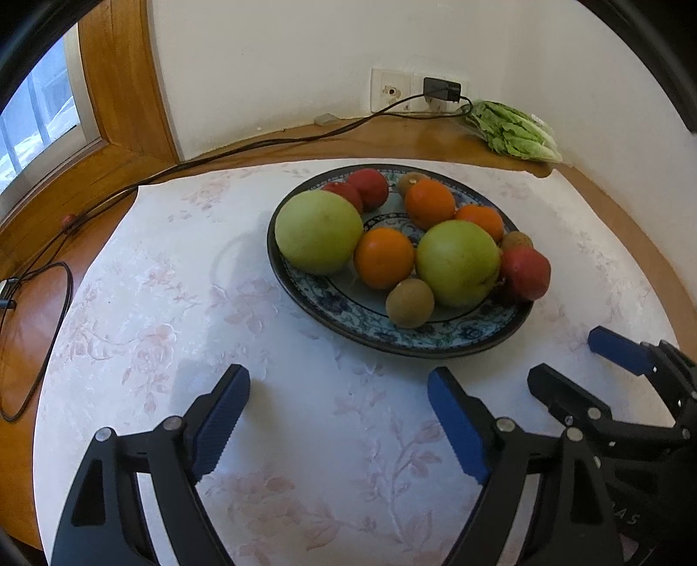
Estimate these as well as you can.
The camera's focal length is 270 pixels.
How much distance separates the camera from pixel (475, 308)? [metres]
Depth: 0.137 metres.
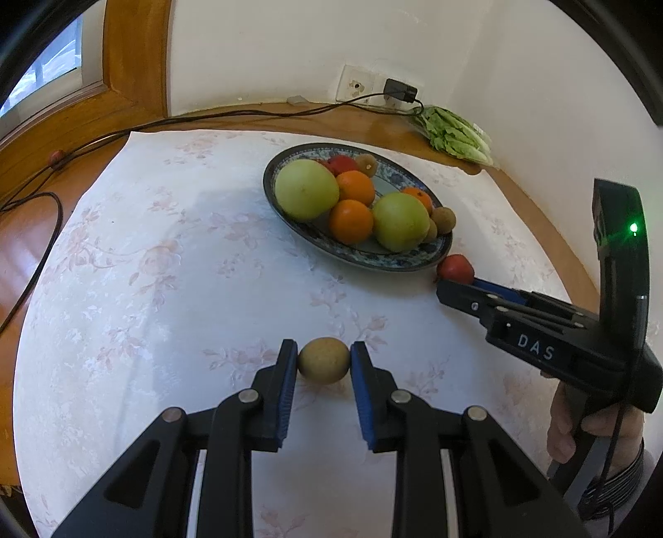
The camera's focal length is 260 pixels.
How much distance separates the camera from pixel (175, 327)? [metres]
Depth: 0.126 metres.
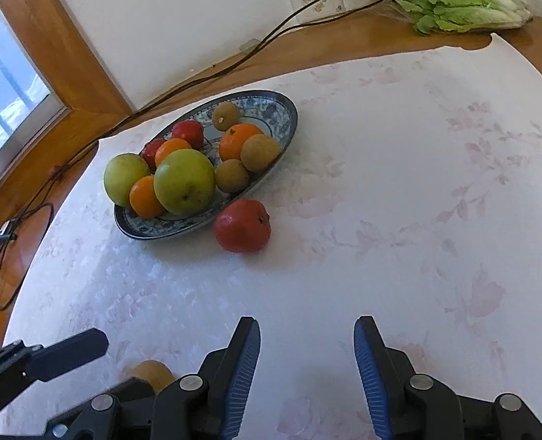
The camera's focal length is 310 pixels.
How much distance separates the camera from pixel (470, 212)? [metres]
Depth: 0.140 metres.
